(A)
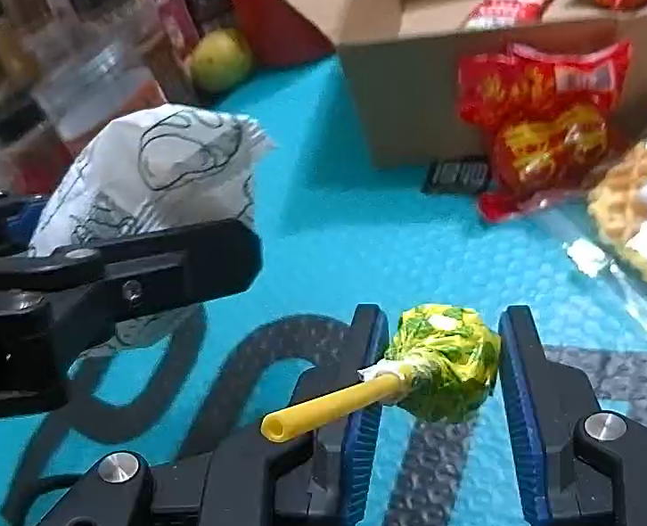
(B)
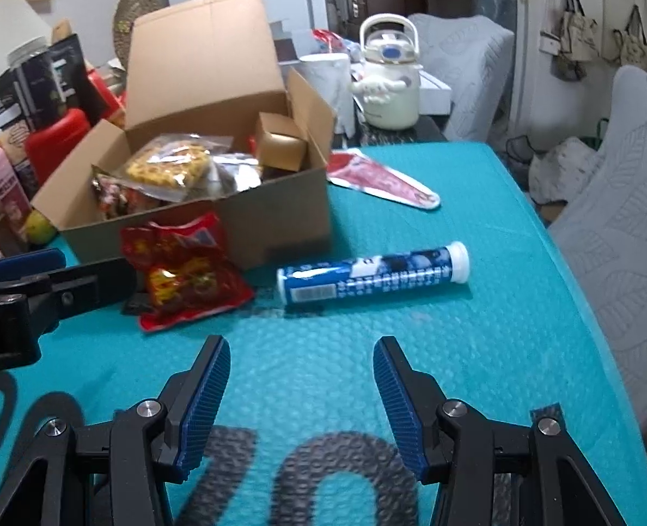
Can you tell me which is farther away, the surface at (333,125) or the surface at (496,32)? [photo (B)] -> That's the surface at (496,32).
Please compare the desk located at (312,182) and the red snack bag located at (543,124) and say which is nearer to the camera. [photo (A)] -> The red snack bag is nearer.
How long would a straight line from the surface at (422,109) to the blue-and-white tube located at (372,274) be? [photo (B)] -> My estimate is 468 millimeters.
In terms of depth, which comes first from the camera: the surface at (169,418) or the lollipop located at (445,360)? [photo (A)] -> The lollipop located at (445,360), I think.
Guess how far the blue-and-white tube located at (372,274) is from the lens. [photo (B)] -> The depth is 240 millimeters.
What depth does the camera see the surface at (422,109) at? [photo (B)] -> That's 567 millimeters.
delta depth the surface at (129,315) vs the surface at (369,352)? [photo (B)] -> The surface at (129,315) sits 35 millimeters further back.
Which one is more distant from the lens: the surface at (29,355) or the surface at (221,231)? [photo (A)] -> The surface at (221,231) is further away.
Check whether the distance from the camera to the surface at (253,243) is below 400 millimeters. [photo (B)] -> yes
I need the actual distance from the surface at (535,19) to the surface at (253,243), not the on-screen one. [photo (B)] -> Approximately 1947 millimeters.
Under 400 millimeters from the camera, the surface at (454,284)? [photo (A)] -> yes
